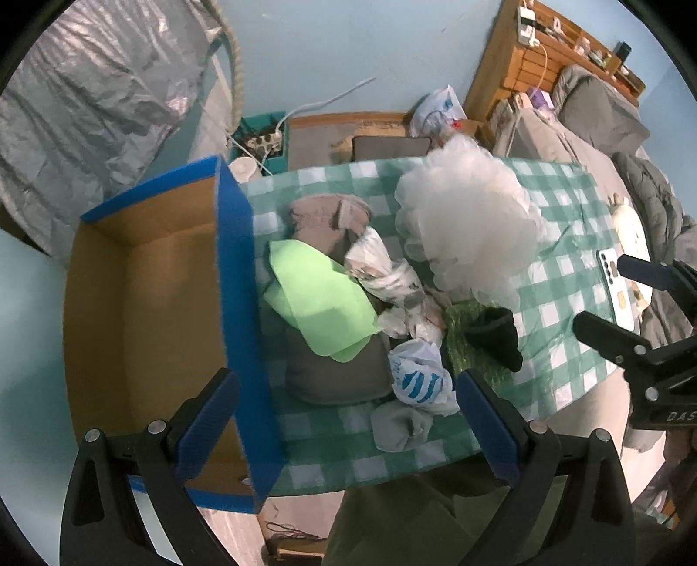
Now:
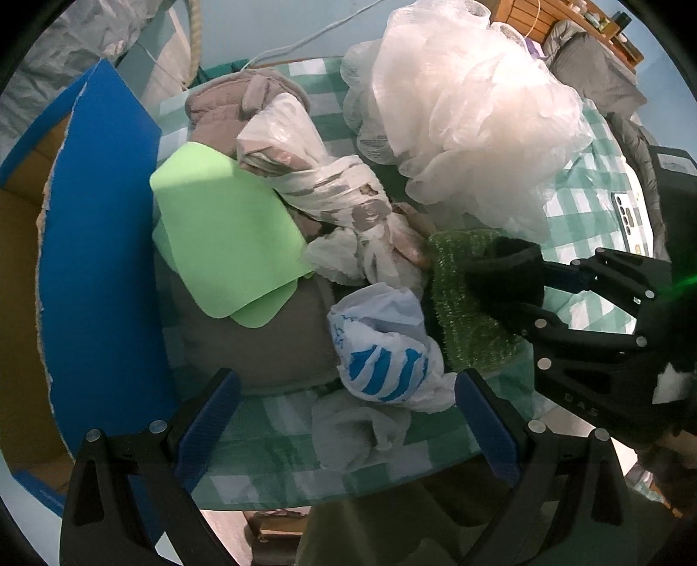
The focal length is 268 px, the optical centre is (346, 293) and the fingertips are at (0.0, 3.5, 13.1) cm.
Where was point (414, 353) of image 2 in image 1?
[435, 376]
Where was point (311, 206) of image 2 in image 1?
[382, 294]
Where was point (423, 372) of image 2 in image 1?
[440, 386]
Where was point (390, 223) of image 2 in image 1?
[424, 303]
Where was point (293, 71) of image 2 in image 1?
[354, 173]
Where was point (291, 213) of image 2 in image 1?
[368, 297]
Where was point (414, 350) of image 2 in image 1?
[435, 374]
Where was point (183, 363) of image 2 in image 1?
[282, 384]
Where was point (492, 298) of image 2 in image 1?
[481, 347]
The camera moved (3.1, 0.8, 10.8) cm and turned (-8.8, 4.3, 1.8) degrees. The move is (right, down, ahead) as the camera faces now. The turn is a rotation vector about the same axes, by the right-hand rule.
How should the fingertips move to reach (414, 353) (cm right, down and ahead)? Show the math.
Match in image 1: (435, 376)
Lens distortion: too large to triangulate
Depth by eye ~ 11.5 cm
Right of the camera = (x - centre x) * depth / focal length = (414 - 346) * 11.5 / 268 = 2.9 cm
Down from the camera = (y - centre y) * depth / focal length = (353 - 293) * 11.5 / 268 = 2.6 cm
Offset = (right, down, depth) - fingertips = (2.9, 2.6, 11.5) - (0.0, 3.5, 13.1) = (2.9, -0.9, -1.6) cm
Would closing now pinch that exact spot? maybe
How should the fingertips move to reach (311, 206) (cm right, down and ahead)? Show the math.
Match in image 1: (382, 294)
Lens distortion: too large to triangulate
Depth by eye ~ 12.8 cm
Right of the camera = (x - centre x) * depth / focal length = (311 - 346) * 12.8 / 268 = -1.7 cm
Down from the camera = (y - centre y) * depth / focal length = (206 - 293) * 12.8 / 268 = -4.2 cm
Offset = (right, down, depth) - fingertips = (-1.7, -4.2, 12.8) - (0.0, 3.5, 13.1) = (-1.7, -7.7, -0.3) cm
Would closing now pinch that exact spot? no
